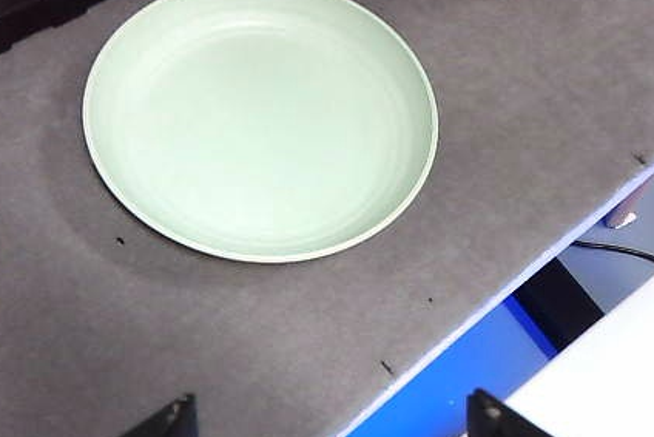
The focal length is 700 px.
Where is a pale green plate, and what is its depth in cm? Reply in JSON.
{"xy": [258, 115], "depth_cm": 42.0}
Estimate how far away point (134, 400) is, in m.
0.345
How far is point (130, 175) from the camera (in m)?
0.387
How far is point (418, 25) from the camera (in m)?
0.471
